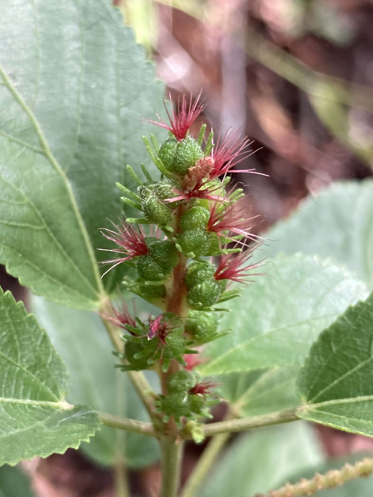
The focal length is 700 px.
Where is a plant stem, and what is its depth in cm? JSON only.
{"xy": [132, 375], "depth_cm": 6.8}
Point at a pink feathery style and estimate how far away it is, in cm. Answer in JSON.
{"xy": [180, 116], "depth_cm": 5.9}
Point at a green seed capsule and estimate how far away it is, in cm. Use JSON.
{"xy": [186, 155], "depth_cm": 5.5}
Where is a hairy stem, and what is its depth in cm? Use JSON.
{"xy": [251, 422], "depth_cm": 6.6}
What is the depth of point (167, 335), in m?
0.059
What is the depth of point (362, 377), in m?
0.064
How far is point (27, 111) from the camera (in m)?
0.067
